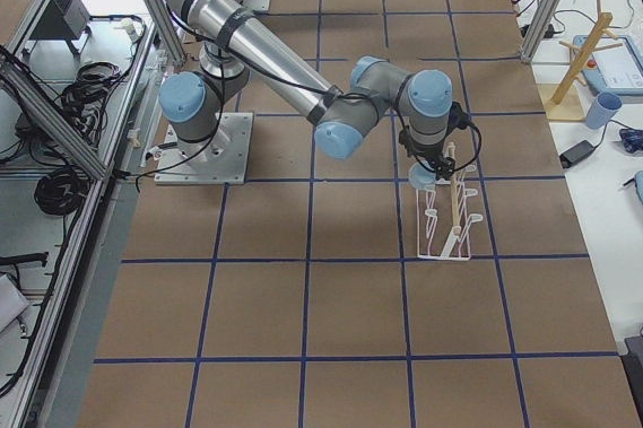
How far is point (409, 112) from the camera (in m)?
0.769
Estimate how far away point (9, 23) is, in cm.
146.8
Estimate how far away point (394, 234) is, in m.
1.096
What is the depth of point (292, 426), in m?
0.877
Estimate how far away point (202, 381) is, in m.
0.924
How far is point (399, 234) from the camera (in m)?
1.096
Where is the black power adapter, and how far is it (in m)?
(575, 154), 1.285 m
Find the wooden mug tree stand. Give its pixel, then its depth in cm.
(566, 99), 140.1 cm
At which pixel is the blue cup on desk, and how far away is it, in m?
(606, 105), 1.301 m
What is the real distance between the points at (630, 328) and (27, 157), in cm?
251.1
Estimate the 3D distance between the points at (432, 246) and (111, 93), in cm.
199.0
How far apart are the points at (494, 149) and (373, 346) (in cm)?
66.6
